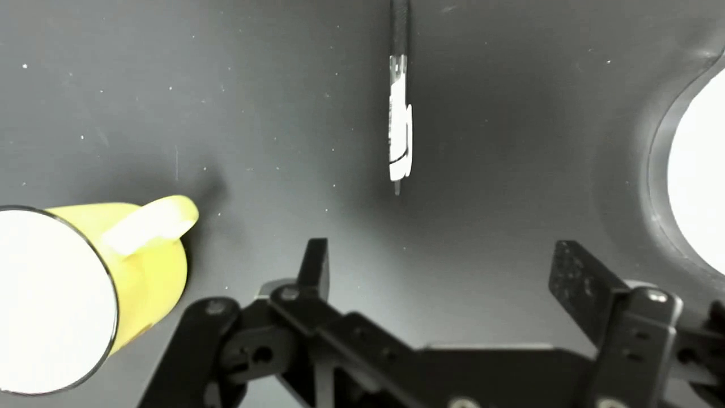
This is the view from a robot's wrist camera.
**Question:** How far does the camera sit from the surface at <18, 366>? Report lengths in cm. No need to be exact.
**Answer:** 20 cm

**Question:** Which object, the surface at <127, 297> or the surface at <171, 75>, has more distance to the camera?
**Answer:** the surface at <171, 75>

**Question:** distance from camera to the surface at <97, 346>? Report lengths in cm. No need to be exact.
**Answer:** 20 cm

